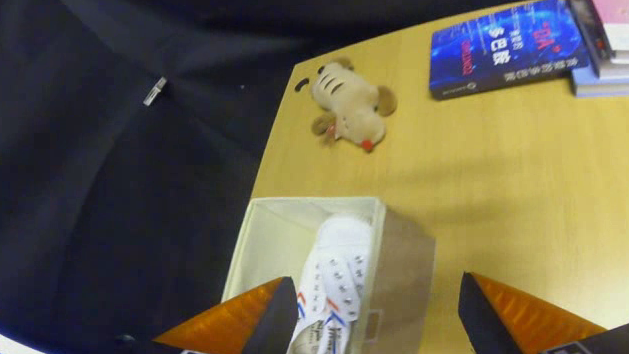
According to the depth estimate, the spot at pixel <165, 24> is 32.8 in from the camera.
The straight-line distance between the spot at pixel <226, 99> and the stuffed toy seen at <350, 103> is 23.0 in.
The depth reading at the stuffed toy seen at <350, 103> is 21.8 in.
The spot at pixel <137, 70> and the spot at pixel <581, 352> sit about 44.4 in from each other.
